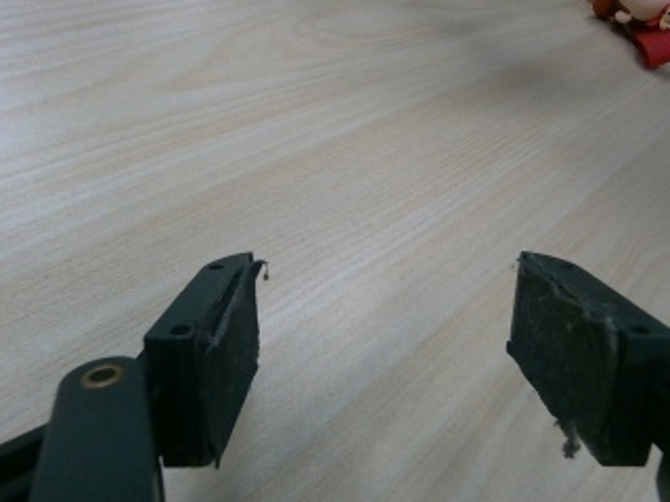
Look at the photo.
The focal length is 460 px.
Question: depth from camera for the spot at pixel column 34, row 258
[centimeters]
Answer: 12.3 centimeters

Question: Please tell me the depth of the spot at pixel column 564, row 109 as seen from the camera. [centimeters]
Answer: 23.0 centimeters

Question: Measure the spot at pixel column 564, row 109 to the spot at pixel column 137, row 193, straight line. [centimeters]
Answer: 20.7 centimeters

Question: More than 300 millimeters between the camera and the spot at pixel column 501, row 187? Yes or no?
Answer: No

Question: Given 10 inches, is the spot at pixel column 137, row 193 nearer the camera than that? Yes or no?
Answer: Yes

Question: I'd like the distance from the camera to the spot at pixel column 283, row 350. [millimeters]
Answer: 122 millimeters

